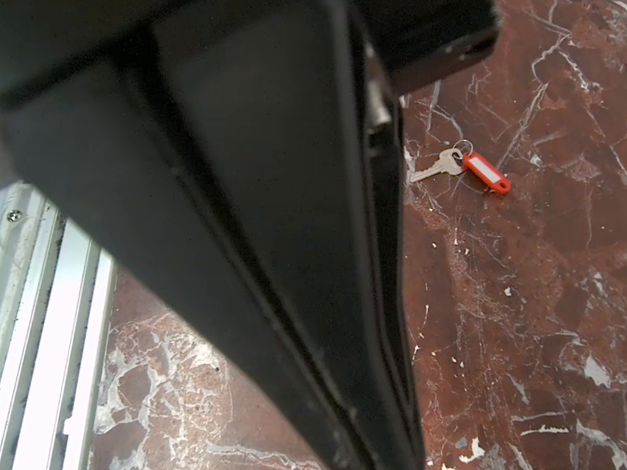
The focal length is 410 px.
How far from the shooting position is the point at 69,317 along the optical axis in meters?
0.32

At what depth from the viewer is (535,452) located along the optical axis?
237mm

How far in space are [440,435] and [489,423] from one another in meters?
0.03

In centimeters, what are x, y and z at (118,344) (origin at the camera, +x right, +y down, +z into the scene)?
(-13.0, 7.2, 31.0)

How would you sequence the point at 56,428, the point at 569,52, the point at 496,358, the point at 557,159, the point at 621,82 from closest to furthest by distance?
the point at 496,358
the point at 56,428
the point at 557,159
the point at 621,82
the point at 569,52

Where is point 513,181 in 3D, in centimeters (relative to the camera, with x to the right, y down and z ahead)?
(17.1, -4.2, 33.0)

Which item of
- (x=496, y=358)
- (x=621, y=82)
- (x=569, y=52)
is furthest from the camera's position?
(x=569, y=52)

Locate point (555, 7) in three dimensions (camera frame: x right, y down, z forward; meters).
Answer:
(0.268, -0.235, 0.425)

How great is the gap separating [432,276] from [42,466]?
275 mm

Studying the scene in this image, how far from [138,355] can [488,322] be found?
245 millimetres

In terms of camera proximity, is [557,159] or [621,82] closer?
[557,159]

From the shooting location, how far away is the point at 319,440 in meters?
0.07

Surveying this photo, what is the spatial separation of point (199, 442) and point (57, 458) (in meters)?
0.09

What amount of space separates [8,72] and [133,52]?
0.046 ft

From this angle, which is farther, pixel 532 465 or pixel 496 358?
pixel 496 358

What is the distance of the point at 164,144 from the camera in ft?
0.18

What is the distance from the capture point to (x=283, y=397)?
6.5 centimetres

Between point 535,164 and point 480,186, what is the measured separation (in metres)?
0.06

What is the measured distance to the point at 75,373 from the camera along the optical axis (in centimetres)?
30.9

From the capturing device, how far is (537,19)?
419mm

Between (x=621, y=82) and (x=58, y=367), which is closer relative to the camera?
(x=58, y=367)

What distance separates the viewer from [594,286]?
0.28 meters

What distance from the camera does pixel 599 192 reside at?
315 mm
